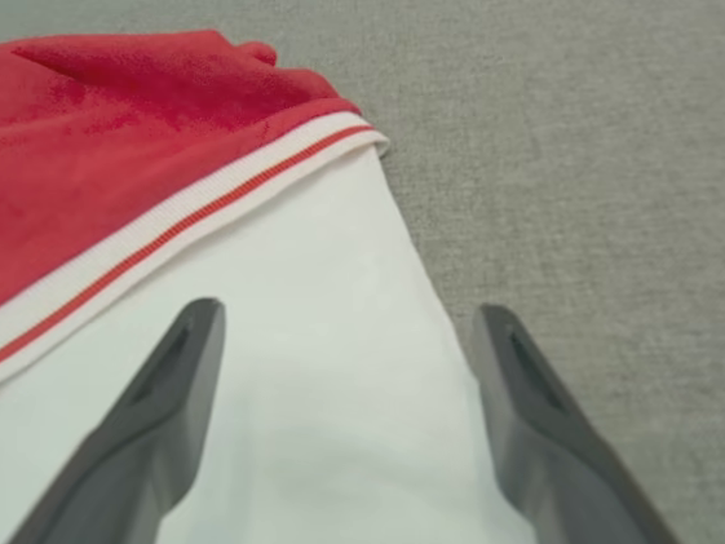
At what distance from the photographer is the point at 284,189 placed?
0.155 m

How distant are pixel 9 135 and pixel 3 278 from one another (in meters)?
0.039

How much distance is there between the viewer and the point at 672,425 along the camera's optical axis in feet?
0.354

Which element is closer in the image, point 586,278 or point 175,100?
point 586,278

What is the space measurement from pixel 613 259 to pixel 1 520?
13.0 cm

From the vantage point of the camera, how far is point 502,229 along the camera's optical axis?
14.3 centimetres

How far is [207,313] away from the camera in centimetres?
9.9

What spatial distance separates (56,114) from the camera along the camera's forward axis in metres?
0.163

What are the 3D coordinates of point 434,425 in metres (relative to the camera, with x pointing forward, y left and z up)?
(0.115, -0.013, -0.028)

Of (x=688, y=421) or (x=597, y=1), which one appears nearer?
(x=688, y=421)

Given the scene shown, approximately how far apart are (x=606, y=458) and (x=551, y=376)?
0.016m

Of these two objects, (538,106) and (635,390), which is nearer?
(635,390)

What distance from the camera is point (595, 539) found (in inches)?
2.65

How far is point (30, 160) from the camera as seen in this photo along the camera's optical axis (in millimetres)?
153

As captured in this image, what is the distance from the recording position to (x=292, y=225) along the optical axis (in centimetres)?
14.8

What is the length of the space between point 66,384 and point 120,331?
0.050 feet

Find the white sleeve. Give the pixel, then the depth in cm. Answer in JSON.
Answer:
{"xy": [256, 447], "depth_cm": 11.7}

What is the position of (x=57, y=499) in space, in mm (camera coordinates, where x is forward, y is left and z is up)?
(69, 34, -26)
